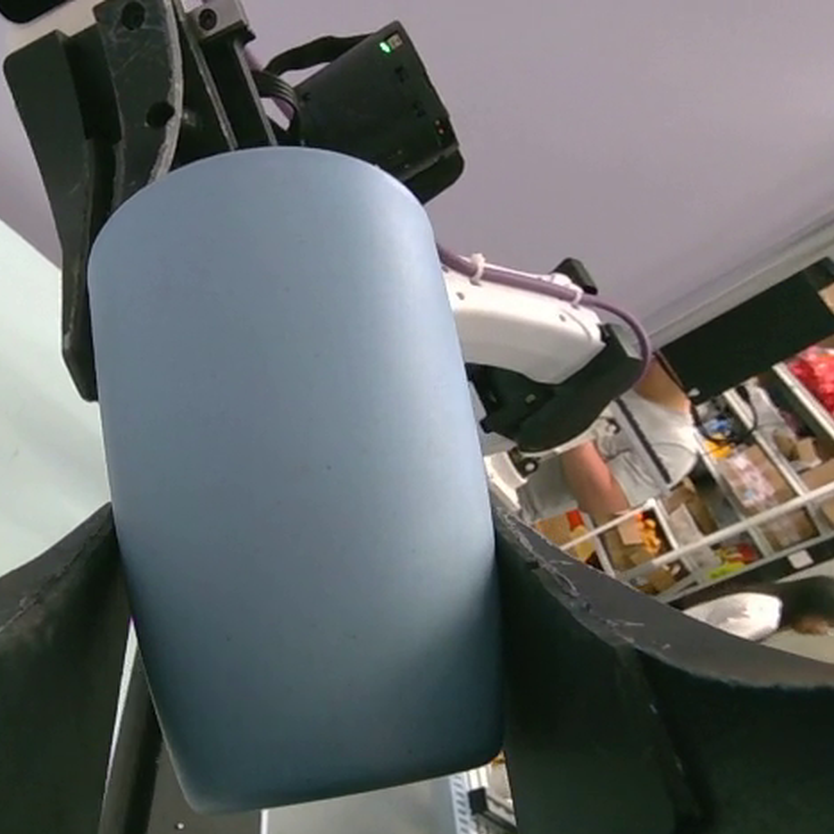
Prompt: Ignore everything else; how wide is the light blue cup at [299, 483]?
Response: I'd put it at 6.4 cm.

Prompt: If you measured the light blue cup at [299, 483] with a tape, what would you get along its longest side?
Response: around 10.6 cm

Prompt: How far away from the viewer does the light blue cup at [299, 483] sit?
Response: It's about 10.7 cm away.

